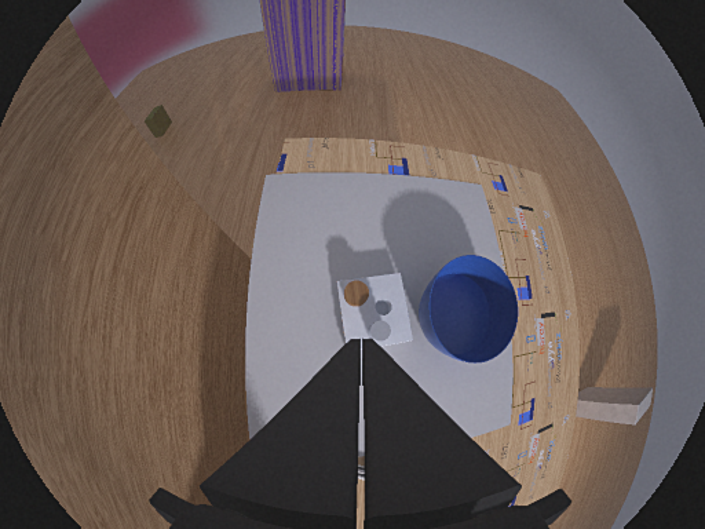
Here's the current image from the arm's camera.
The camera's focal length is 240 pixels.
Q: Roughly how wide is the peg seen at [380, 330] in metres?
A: around 0.023 m
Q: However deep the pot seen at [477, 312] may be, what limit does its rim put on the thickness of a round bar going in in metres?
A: around 0.134 m
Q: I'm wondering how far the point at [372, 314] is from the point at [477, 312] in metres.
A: around 0.164 m
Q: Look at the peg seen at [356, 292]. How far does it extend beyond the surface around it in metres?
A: around 0.015 m
